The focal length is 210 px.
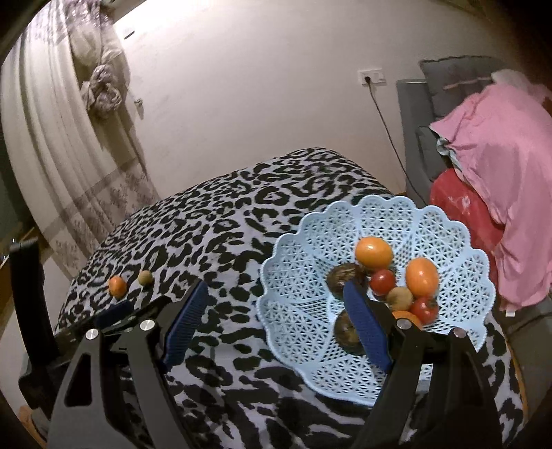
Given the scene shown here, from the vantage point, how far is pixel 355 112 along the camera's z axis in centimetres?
105.8

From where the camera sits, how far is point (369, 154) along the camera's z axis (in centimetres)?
119.2

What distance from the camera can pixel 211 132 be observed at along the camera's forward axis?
112.5cm

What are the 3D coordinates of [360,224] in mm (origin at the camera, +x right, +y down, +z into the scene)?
(104, -2, 241)

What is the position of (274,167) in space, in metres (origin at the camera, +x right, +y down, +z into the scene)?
(0.003, -0.150, 0.529)

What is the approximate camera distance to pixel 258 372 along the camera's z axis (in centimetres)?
16.5

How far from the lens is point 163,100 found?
38.93 inches

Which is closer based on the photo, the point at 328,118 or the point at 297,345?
the point at 297,345

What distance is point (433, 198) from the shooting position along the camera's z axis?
960mm

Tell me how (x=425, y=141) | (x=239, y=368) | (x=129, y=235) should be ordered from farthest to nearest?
(x=425, y=141) → (x=129, y=235) → (x=239, y=368)

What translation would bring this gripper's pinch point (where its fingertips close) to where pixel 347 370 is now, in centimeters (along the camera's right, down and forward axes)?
(5.7, 7.7, 0.2)

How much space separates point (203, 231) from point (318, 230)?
0.23 meters

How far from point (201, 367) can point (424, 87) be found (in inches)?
60.11

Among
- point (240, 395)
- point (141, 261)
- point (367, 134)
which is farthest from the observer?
point (367, 134)

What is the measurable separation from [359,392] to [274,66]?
1288 mm

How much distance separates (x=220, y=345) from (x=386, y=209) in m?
0.24

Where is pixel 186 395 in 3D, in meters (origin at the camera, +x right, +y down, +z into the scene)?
(-0.090, 0.174, 0.153)

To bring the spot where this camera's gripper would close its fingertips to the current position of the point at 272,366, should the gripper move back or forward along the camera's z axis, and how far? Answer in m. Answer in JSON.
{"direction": "forward", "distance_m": 0.038}

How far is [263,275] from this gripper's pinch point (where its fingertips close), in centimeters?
6.2

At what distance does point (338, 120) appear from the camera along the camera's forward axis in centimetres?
108.9

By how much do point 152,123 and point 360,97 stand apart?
4.195ft

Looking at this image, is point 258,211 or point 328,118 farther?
point 328,118

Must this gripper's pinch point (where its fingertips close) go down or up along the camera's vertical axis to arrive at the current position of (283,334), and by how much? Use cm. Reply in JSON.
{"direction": "down", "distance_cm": 5.1}

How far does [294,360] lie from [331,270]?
0.356 ft

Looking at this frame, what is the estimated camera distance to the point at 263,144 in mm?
1173

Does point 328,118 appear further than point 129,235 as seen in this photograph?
Yes

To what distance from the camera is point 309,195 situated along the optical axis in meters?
0.37
